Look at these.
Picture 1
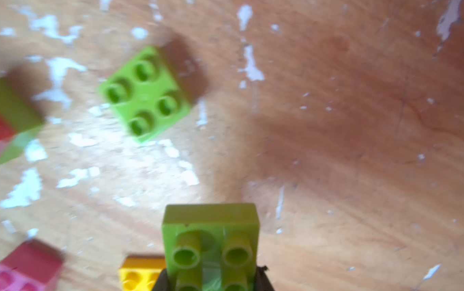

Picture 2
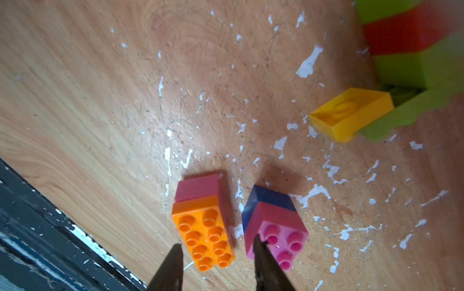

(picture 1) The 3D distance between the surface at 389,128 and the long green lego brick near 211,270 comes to 4.3in.
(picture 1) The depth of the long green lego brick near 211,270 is 3.2in.
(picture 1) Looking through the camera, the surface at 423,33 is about 4.4in away.
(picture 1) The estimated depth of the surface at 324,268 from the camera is 5.9in.
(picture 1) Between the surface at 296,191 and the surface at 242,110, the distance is 2.1in.
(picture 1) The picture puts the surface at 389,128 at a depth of 4.9in.
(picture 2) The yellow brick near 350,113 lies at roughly 4.2in from the camera.
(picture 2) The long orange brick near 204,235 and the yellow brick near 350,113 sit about 4.3in from each other.
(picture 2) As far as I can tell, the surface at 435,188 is 6.3in from the camera.
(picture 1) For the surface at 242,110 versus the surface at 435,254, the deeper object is the surface at 435,254.
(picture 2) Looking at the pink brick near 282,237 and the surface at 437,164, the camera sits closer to the pink brick near 282,237.
